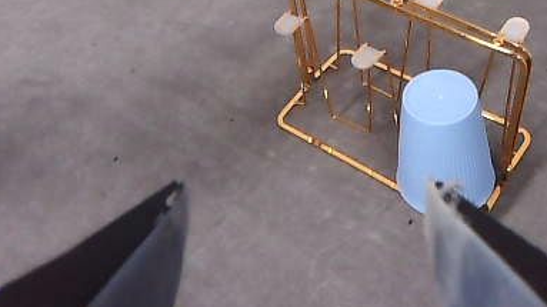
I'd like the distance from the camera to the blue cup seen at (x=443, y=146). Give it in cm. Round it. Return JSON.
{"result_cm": 47}
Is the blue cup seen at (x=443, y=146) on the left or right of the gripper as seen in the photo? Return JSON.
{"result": "right"}
